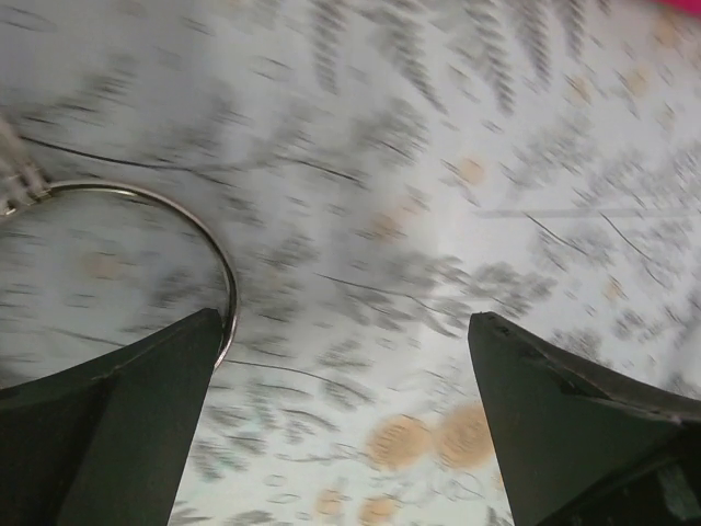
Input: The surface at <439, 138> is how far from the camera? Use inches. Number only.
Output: 6.3
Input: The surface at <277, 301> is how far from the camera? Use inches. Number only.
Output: 6.2
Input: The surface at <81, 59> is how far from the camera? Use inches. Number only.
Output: 4.6
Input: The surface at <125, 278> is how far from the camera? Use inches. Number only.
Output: 5.4
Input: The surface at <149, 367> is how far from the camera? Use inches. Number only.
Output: 3.9
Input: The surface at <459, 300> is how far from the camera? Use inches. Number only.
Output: 7.2
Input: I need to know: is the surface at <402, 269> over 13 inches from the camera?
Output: no
